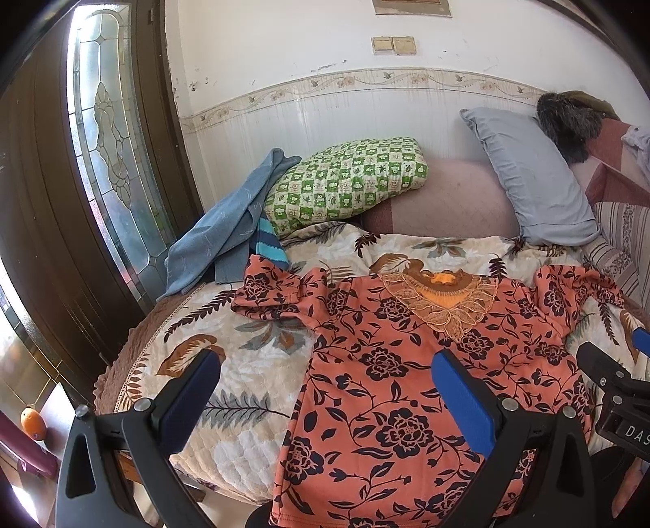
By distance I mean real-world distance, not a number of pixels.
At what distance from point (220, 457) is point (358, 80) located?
47.32 inches

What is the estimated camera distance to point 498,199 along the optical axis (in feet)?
2.096

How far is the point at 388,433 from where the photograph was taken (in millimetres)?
276

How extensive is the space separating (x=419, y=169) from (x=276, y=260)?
0.487 meters

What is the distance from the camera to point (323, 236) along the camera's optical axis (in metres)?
0.729

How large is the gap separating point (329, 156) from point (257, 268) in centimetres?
50.8

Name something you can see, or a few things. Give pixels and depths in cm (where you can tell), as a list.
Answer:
- grey-blue pillow (532, 179)
- leaf-patterned blanket (244, 353): 42.5 cm
- pink cushion (443, 203): 69.6 cm
- green checked pillow (345, 183): 68.1 cm

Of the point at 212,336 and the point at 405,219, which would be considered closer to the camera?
the point at 212,336

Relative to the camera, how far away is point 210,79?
2.730 ft

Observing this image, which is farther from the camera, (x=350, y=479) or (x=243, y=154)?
(x=243, y=154)

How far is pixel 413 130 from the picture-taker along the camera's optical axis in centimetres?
83.4

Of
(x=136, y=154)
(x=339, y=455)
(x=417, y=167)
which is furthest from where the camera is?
(x=136, y=154)

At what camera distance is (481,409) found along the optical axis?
6.3cm

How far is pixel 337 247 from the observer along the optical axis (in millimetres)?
696

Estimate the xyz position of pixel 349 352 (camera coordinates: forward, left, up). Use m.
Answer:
(0.398, -0.042, -0.121)

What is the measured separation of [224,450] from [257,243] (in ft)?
1.735

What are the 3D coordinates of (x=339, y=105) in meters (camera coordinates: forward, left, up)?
(0.844, -0.062, 0.714)

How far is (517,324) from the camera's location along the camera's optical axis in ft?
1.261
